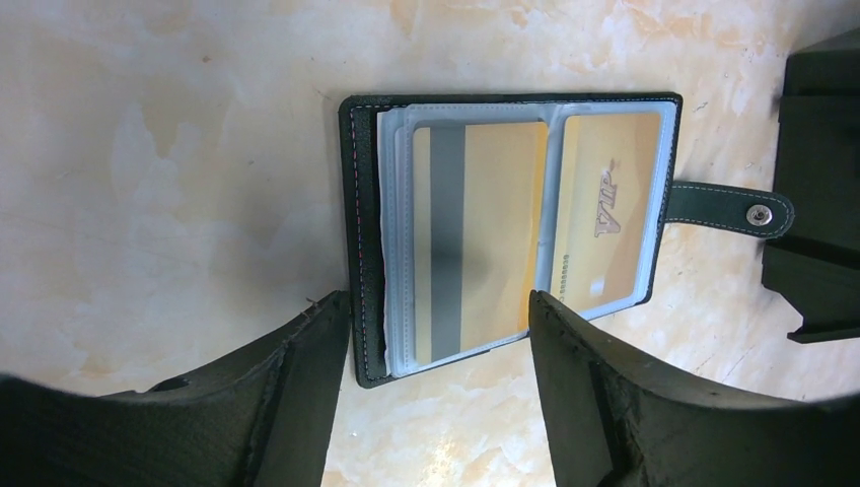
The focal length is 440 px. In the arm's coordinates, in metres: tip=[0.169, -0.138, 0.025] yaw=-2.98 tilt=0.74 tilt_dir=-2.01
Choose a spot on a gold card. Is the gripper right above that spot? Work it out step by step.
Gold card: at (476, 161)
Where the gripper would land: (427, 292)
Error right in the picture ≈ 0.019 m
Error up in the picture ≈ 0.046 m
Picture right, in the arm's axes = (cos(yaw), sin(yaw)) = (cos(-2.98), sin(-2.98)) = (-0.987, -0.161)
Picture up, in the arm's axes = (-sin(yaw), cos(yaw)) = (0.161, -0.987)
Move = error right × picture right + error up × picture up = 0.019 × (-0.987, -0.161) + 0.046 × (0.161, -0.987) = (-0.011, -0.048) m
Target = tip + move = (0.169, -0.138) + (-0.011, -0.048) = (0.158, -0.186) m
Distance to move = √((-0.011)² + (-0.048)²) = 0.049 m
Lined up (within 0.02 m)? 0.049 ≥ 0.02, so no
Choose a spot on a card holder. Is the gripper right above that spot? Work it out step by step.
Card holder: at (509, 187)
Where the gripper would land: (427, 292)
Error right in the picture ≈ 0.033 m
Error up in the picture ≈ 0.035 m
Picture right, in the arm's axes = (cos(yaw), sin(yaw)) = (cos(-2.98), sin(-2.98)) = (-0.987, -0.161)
Picture up, in the arm's axes = (-sin(yaw), cos(yaw)) = (0.161, -0.987)
Move = error right × picture right + error up × picture up = 0.033 × (-0.987, -0.161) + 0.035 × (0.161, -0.987) = (-0.027, -0.040) m
Target = tip + move = (0.169, -0.138) + (-0.027, -0.040) = (0.142, -0.178) m
Distance to move = √((-0.027)² + (-0.040)²) = 0.048 m
Lined up (within 0.02 m)? 0.048 ≥ 0.02, so no
